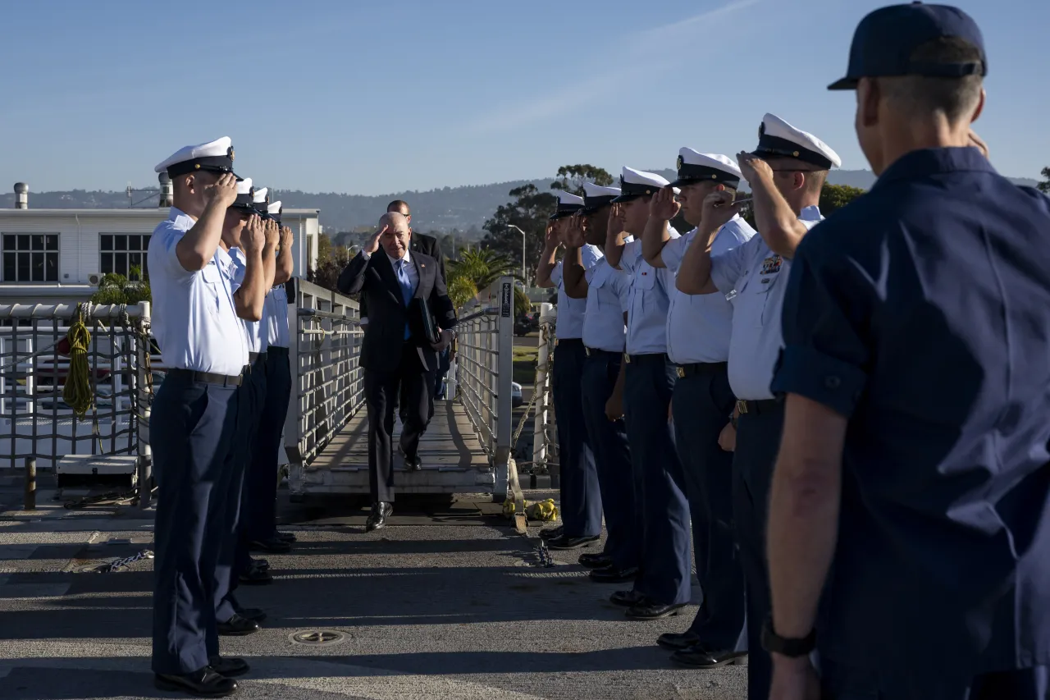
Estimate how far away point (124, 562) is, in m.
6.637
